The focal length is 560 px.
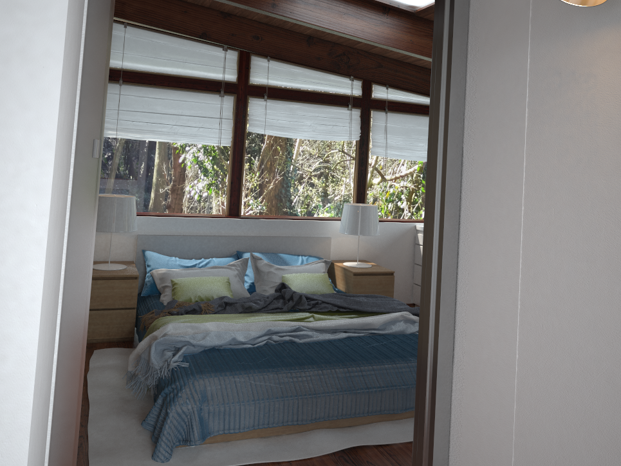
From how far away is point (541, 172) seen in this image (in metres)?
1.22

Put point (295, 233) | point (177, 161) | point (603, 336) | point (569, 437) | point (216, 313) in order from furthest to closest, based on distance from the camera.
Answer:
1. point (295, 233)
2. point (177, 161)
3. point (216, 313)
4. point (569, 437)
5. point (603, 336)

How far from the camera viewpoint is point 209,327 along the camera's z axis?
3.70 meters

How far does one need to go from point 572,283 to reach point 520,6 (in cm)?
63

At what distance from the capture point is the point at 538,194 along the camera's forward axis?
123 cm

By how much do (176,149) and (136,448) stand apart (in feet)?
9.72

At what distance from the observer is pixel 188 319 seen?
3.82 metres

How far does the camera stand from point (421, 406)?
1.58 meters

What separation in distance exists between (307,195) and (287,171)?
329mm

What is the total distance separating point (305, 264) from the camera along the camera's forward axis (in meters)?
5.29

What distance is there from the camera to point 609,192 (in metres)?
1.06

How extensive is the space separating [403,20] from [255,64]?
1.63m

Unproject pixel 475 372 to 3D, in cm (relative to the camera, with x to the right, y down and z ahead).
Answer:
(40, 34, 145)

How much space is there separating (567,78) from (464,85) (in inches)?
13.5

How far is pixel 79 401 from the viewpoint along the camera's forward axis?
1.24 metres

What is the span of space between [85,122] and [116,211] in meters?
3.58

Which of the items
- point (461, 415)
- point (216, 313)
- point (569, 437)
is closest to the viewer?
point (569, 437)

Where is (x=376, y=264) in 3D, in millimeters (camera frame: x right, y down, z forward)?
(649, 306, 5678)

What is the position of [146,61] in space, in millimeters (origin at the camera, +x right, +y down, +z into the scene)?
(-1518, -1568, 5015)

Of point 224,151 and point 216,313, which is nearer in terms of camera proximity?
point 216,313

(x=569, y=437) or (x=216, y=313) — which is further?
(x=216, y=313)

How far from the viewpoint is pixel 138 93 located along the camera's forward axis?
5022 millimetres

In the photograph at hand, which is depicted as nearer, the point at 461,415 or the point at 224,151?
the point at 461,415
